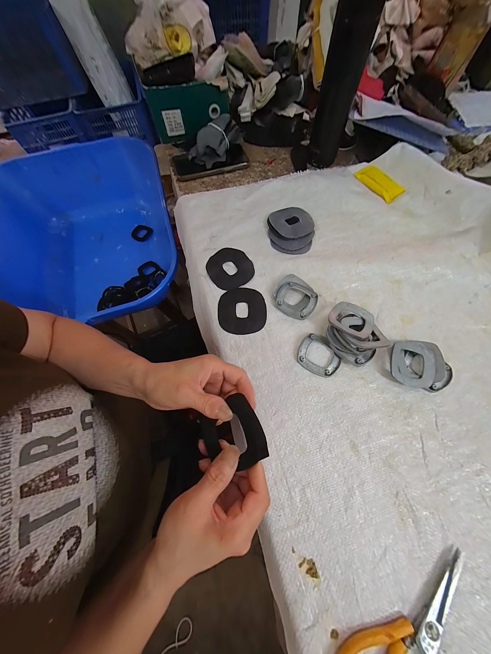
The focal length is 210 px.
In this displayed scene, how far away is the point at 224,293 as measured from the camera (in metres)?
0.358

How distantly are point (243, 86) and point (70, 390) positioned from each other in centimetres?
81.2

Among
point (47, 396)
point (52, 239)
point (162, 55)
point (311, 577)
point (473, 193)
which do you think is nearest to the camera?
point (47, 396)

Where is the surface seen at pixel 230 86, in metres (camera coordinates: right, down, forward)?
(-0.036, -0.598, 0.528)

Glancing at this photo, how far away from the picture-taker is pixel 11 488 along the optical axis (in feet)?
0.525

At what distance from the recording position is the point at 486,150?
1.463 feet

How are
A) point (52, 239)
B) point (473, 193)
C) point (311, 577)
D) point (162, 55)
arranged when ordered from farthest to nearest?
point (52, 239) → point (162, 55) → point (473, 193) → point (311, 577)

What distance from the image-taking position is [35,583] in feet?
0.495

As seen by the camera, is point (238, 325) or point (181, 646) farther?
point (181, 646)

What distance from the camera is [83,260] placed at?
2.341 ft

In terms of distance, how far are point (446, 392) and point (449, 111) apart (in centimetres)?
71.4

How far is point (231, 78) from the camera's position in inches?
21.05

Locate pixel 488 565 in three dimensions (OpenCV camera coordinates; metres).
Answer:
(0.262, 0.258, 0.230)

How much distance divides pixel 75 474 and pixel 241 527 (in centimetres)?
15.6

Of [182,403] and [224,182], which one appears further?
[224,182]

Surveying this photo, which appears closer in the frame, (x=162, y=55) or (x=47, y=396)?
(x=47, y=396)

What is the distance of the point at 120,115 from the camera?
1.309 meters

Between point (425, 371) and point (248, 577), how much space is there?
993mm

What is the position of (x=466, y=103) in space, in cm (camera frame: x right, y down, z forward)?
(57.8, -58.5, 55.7)

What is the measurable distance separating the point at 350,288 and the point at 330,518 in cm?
32.1

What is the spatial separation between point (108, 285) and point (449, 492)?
0.867m

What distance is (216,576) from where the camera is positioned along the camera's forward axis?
77.9 centimetres

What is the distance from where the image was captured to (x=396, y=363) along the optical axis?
0.299 m
